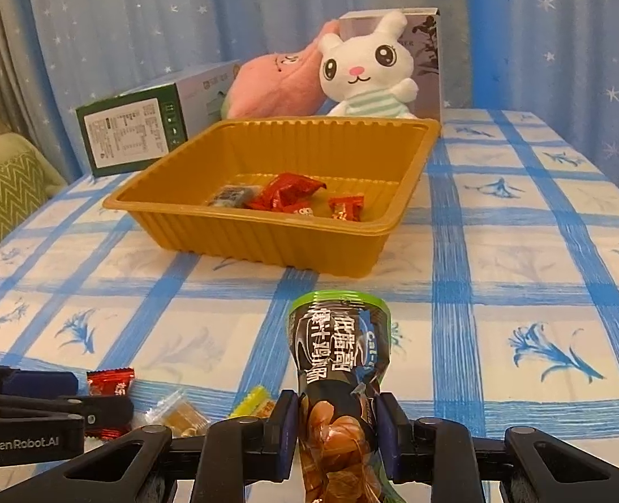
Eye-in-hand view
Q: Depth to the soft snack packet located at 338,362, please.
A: roughly 14.6 centimetres
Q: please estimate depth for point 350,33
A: roughly 53.7 centimetres
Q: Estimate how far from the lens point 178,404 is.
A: roughly 23.4 centimetres
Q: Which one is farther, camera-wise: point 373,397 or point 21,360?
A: point 21,360
